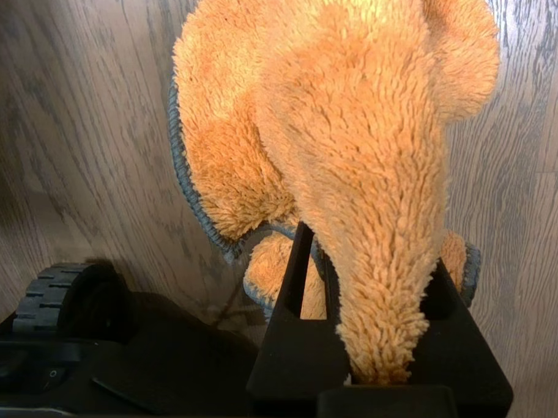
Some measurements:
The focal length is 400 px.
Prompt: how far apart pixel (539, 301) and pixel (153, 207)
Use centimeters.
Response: 51.4 centimeters

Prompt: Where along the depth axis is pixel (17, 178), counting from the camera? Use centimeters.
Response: 53.0 centimeters

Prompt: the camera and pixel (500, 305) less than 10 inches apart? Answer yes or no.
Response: no

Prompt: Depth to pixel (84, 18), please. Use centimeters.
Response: 43.8 centimeters

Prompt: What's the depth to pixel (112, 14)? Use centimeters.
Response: 43.2 centimeters

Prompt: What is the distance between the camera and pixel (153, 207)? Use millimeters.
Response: 518 millimeters

